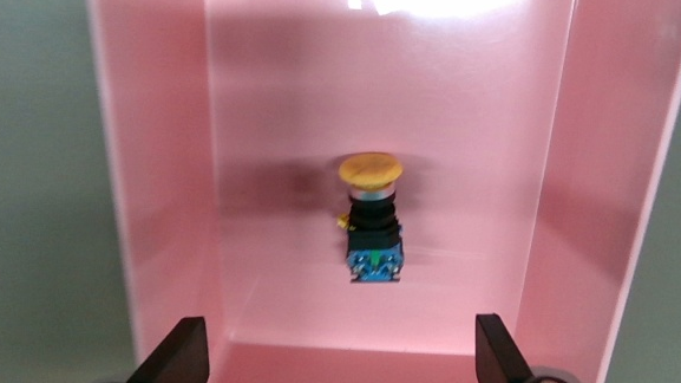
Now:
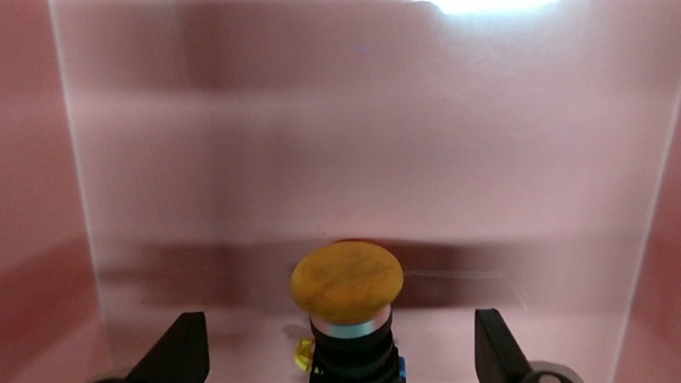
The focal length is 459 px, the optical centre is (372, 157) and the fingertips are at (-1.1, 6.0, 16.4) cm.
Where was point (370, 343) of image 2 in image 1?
[383, 204]
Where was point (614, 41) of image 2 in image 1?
[525, 36]
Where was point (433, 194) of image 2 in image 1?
[419, 127]
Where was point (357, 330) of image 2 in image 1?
[377, 195]
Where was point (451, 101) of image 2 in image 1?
[429, 71]
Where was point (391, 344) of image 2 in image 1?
[394, 213]
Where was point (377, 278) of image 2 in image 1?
[388, 167]
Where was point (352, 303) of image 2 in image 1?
[374, 178]
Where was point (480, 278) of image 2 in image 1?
[446, 185]
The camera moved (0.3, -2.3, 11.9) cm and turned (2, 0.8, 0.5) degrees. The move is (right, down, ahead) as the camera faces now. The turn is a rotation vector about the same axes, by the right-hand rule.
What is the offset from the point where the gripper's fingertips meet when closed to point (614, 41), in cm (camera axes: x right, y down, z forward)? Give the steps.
Match in image 1: (525, 36)
Lens distortion: small
Corrected for the turn = (525, 36) rotated by (-2, -0.8, -0.5) degrees = (516, 52)
Parallax in x = 516 - 614 = -98 px
Pixels from centre = 516 - 372 = 144 px
Depth = (focal length * move right - pixels from centre * move ahead) / parallax = (459 * 0.3 - 144 * 11.9) / (-98) = (137.7 - 1713.6) / (-98) = -1575.9 / (-98) = 16.1 cm
Right of the camera = (x - centre x) * depth / focal length = (614 - 372) * 16.1 / 459 = 8.5 cm
Down from the camera = (y - centre y) * depth / focal length = (41 - 157) * 16.1 / 459 = -4.1 cm
Offset = (right, down, depth) - fingertips = (8.5, -4.1, 16.1) - (-1.1, 6.0, 16.4) = (9.6, -10.1, -0.3) cm
Would the fingertips close on that exact spot? no
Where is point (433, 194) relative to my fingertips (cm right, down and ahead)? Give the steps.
Match in image 1: (419, 127)
Lens distortion: small
Corrected for the turn = (419, 127) rotated by (-2, -0.8, -0.5) degrees = (412, 143)
Parallax in y = 143 - 194 = -51 px
Pixels from centre = 143 - 157 = -14 px
Depth = (focal length * move down - pixels from centre * move ahead) / parallax = (459 * (-2.3) - (-14) * 11.9) / (-51) = (-1055.7 - (-166.6)) / (-51) = -889.1 / (-51) = 17.4 cm
Right of the camera = (x - centre x) * depth / focal length = (433 - 372) * 17.4 / 459 = 2.3 cm
Down from the camera = (y - centre y) * depth / focal length = (194 - 157) * 17.4 / 459 = 1.4 cm
Offset = (right, down, depth) - fingertips = (2.3, 1.4, 17.4) - (-1.1, 6.0, 16.4) = (3.4, -4.6, 1.0) cm
Would the fingertips close on that exact spot? no
